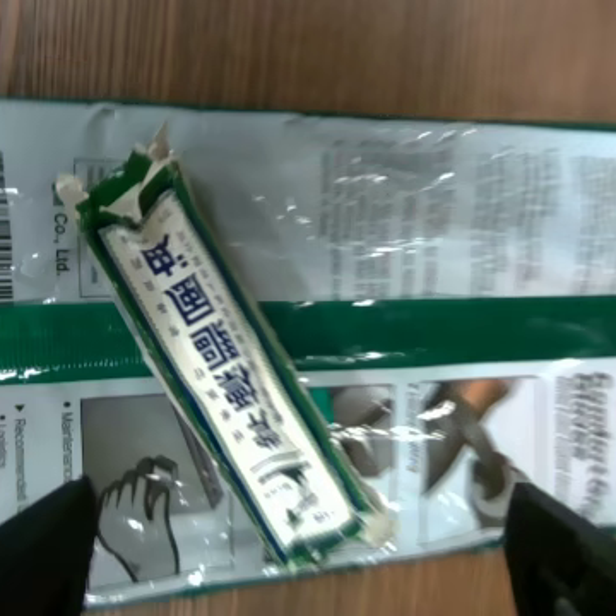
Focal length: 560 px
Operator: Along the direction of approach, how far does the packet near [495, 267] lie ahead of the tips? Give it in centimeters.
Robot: 8.6 cm
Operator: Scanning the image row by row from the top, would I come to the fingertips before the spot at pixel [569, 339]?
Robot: no
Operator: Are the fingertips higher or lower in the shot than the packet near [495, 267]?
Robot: lower
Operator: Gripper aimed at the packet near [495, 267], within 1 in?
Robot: no
